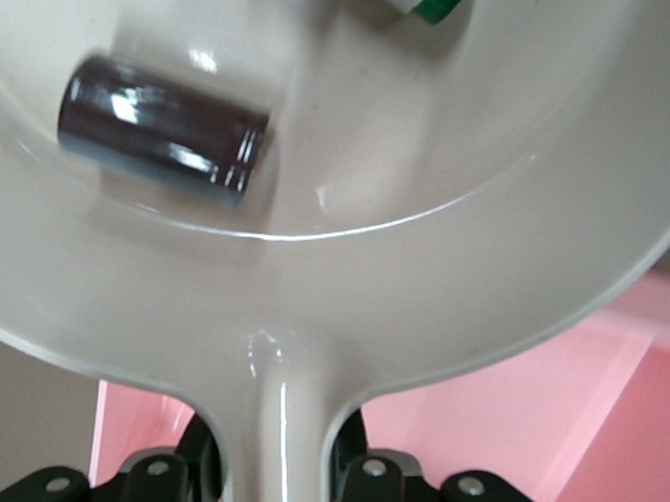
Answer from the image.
### camera to the spot at (264, 59) distance pls
In millimetres, please.
155 millimeters.

### Tell me whether the dark cylinder at (160, 149) is closer to the camera than the spot at (24, 397).
Yes.

### Quick one: depth of the bin at (652, 431)? In millimetres, please.
339 millimeters.

### Find the depth of the spot at (163, 47). In millimetres, please.
152 millimeters.

